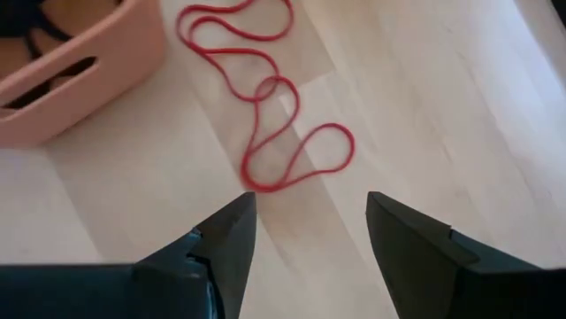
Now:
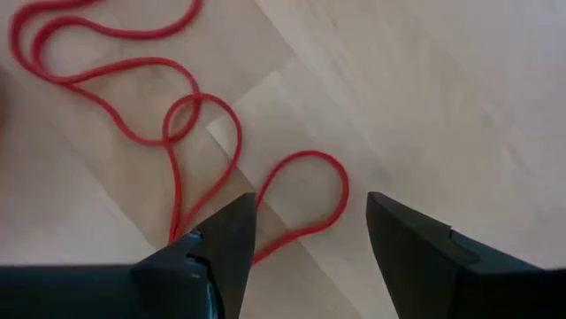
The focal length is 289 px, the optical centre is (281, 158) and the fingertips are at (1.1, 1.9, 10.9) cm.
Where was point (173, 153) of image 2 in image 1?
[257, 107]
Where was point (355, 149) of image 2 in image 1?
[360, 128]
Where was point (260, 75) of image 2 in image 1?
[314, 76]
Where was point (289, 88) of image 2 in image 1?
[330, 86]
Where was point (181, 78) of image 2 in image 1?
[270, 65]
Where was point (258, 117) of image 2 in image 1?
[309, 98]
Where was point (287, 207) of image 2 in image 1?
[316, 155]
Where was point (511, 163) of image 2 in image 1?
[444, 156]
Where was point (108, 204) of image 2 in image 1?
[209, 130]
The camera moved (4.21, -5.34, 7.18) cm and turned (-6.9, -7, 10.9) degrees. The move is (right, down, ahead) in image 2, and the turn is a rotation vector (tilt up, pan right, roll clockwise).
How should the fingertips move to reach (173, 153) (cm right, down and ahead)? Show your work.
Same point in image 1: (257, 107)
Lens distortion: small
Corrected for the turn = (257, 107) rotated by (6.9, 7, -10.9) degrees = (279, 73)
Parallax in x = 279 - 173 = 106 px
Pixels from centre = 279 - 281 = -2 px
Depth = (focal length * move right - pixels from centre * move ahead) / parallax = (289 * 4.21 - (-2) * 7.18) / 106 = (1216.69 - (-14.36)) / 106 = 1231.05 / 106 = 11.6 cm
Right of the camera = (x - centre x) * depth / focal length = (173 - 281) * 11.6 / 289 = -4.3 cm
Down from the camera = (y - centre y) * depth / focal length = (153 - 158) * 11.6 / 289 = -0.2 cm
From the fingertips = (right, down, depth) - fingertips = (-4.3, -0.2, 11.6) - (1.1, 1.9, 10.9) = (-5.4, -2.1, 0.7) cm
Would closing now pinch that exact spot? no
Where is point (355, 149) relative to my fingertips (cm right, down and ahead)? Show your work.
Same point in image 1: (360, 128)
Lens distortion: small
Corrected for the turn = (360, 128) rotated by (6.9, 7, -10.9) degrees = (391, 71)
Parallax in y = 71 - 149 = -78 px
Pixels from centre = 71 - 158 = -87 px
Depth = (focal length * move down - pixels from centre * move ahead) / parallax = (289 * (-5.34) - (-87) * 7.18) / (-78) = (-1543.26 - (-624.66)) / (-78) = -918.6 / (-78) = 11.8 cm
Right of the camera = (x - centre x) * depth / focal length = (355 - 281) * 11.8 / 289 = 3.0 cm
Down from the camera = (y - centre y) * depth / focal length = (149 - 158) * 11.8 / 289 = -0.4 cm
From the fingertips = (right, down, depth) - fingertips = (3.0, -0.4, 11.8) - (1.1, 1.9, 10.9) = (1.9, -2.3, 0.9) cm
Would closing now pinch that exact spot? no
